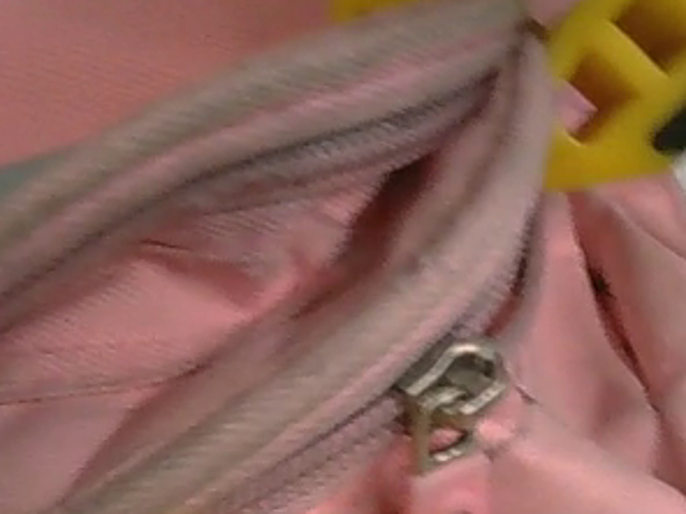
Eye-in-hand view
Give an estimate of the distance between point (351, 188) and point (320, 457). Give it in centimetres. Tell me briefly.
They're about 3.1 cm apart.
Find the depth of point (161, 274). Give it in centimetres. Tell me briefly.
It's roughly 10.3 cm from the lens.
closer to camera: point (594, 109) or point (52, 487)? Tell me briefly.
That's point (52, 487).
